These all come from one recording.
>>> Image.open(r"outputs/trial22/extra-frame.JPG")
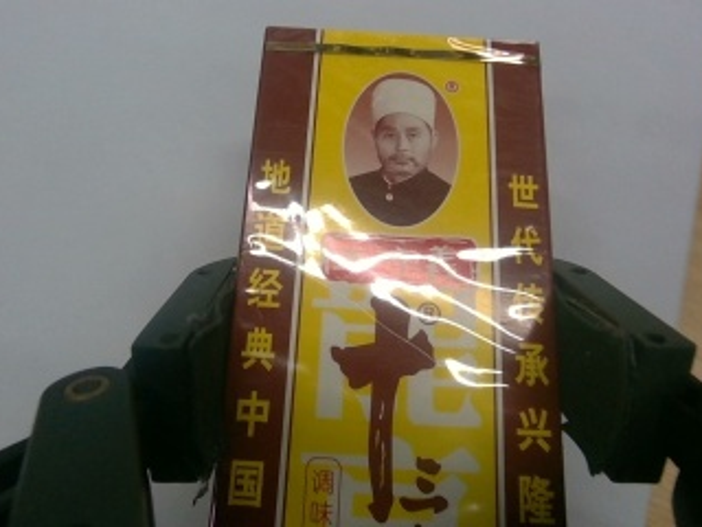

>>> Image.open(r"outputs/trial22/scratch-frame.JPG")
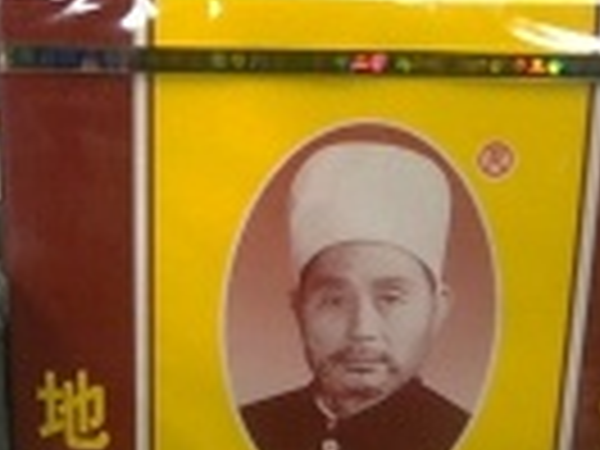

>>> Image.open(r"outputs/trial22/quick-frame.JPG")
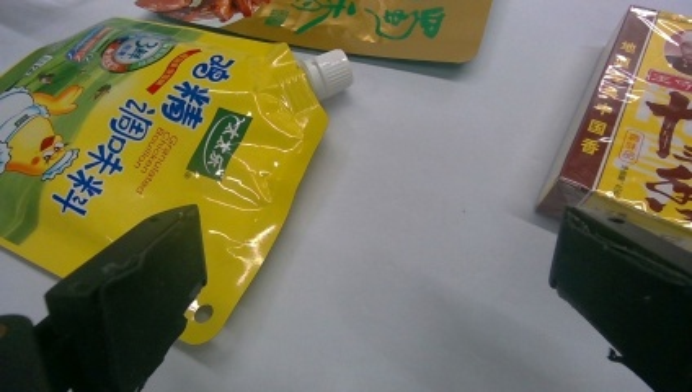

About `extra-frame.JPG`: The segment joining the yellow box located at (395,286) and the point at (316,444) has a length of 0.031 metres.
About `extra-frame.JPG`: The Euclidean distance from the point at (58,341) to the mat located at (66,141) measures 0.067 metres.
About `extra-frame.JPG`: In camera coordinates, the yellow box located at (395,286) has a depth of 0.087 metres.
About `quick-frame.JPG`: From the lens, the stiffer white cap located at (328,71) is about 0.175 metres away.
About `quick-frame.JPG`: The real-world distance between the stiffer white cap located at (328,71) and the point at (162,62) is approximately 0.087 metres.
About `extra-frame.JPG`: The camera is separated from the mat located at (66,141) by 0.158 metres.
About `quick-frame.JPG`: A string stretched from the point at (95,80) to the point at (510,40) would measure 0.228 metres.
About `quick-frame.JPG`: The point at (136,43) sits 0.197 metres from the camera.
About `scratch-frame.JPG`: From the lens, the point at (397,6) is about 0.078 metres away.
